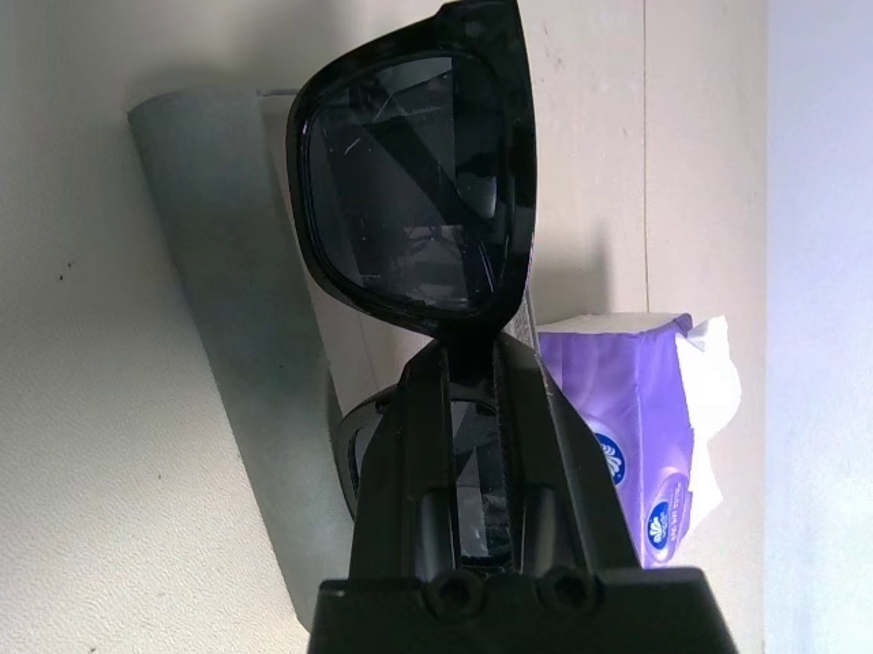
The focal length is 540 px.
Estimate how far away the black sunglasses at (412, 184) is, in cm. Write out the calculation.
True size ~ 6.4 cm
Opposite edges: (404, 28), (421, 333)
Size in pixels = sqrt((421 - 404)**2 + (333 - 28)**2) = 305 px
Distance = focal length * true size / size in pixels = 540 * 6.4 / 305 = 11.3 cm
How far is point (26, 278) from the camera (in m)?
0.125
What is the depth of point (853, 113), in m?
0.691
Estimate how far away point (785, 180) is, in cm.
73.1
